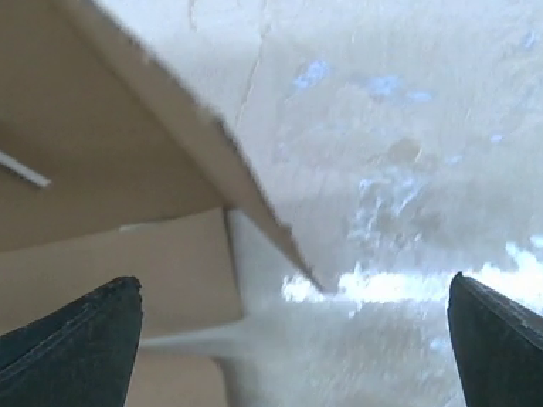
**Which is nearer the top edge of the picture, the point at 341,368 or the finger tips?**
the finger tips

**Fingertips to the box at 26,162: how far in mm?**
roughly 112 mm

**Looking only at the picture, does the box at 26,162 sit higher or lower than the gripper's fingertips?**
higher

